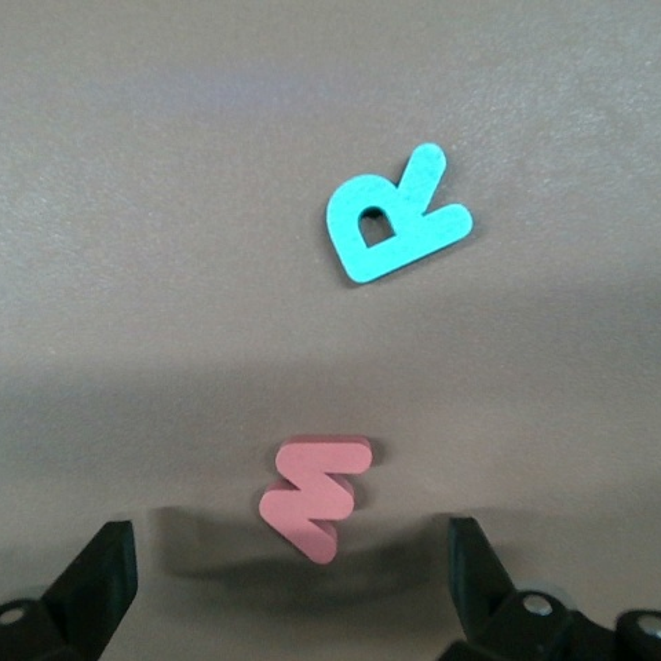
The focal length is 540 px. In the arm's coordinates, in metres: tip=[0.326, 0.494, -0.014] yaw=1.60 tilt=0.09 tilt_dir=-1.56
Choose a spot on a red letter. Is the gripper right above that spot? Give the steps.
Red letter: pixel (317, 495)
Going straight down, the gripper lands at: (292, 526)
Gap right in the image: about 0.010 m
Gap up in the image: about 0.018 m
Image right, in the arm's axes = (cos(yaw), sin(yaw)) = (cos(1.60), sin(1.60)) = (-0.029, 1.000)
Image up, in the arm's axes = (-sin(yaw), cos(yaw)) = (-1.000, -0.029)
Move = gap right * image right + gap up * image up = 0.010 * (-0.029, 1.000) + 0.018 * (-1.000, -0.029) = (-0.018, 0.009) m
Target = tip + move = (0.326, 0.494) + (-0.018, 0.009) = (0.308, 0.503) m
Length of the move = sqrt((-0.018)^2 + 0.009^2) = 0.02012 m
Lined up (within 0.02 m)? 0.02012 >= 0.02, so no
